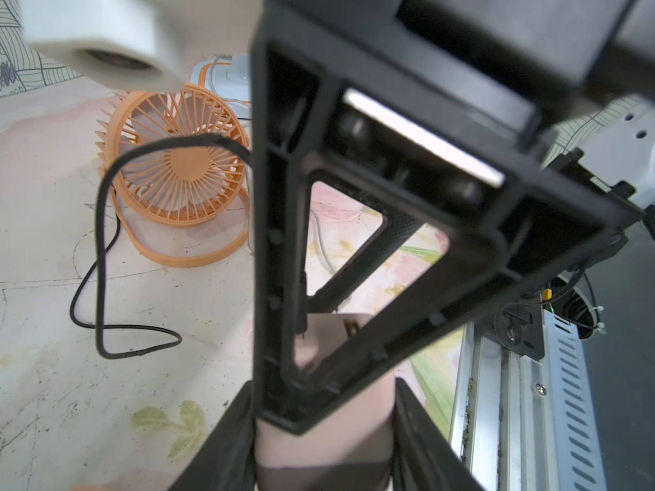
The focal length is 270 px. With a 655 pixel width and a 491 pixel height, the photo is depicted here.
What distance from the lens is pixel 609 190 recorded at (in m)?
0.230

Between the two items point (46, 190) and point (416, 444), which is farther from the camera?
point (46, 190)

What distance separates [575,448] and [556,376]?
0.060 metres

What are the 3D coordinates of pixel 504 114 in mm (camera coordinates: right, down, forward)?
(25, -17, 38)

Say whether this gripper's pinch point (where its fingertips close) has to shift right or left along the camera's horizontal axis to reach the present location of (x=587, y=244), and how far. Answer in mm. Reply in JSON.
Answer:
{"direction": "right", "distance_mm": 41}

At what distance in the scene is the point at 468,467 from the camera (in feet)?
0.761

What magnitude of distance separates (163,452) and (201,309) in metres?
0.106

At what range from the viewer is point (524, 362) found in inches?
11.58

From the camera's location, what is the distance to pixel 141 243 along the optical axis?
0.930ft

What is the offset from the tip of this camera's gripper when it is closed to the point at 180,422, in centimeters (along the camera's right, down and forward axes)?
(-11.0, 7.8, 11.4)

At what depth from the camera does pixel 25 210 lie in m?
0.290

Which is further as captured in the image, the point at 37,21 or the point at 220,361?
the point at 220,361

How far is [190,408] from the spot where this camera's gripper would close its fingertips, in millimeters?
175

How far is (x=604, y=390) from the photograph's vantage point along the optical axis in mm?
293

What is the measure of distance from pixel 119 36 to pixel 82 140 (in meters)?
0.427

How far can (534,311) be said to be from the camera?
0.328 metres

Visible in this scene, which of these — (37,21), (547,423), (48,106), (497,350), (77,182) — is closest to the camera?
(37,21)

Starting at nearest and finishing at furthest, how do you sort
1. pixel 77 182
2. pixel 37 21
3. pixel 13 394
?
pixel 37 21, pixel 13 394, pixel 77 182

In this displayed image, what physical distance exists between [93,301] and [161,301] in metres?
0.057

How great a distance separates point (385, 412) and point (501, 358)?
287 millimetres

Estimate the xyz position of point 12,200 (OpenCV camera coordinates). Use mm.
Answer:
(-347, -47, 295)

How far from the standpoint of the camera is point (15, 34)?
0.402 meters

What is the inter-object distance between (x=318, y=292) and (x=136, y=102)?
217 mm

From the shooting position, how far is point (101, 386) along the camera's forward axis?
0.699 ft

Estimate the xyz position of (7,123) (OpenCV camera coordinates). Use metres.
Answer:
(-0.438, -0.156, 0.364)

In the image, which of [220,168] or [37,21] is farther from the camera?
[220,168]

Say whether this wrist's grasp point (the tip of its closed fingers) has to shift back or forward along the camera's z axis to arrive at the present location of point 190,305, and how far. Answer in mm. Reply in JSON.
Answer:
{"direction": "forward", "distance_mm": 168}
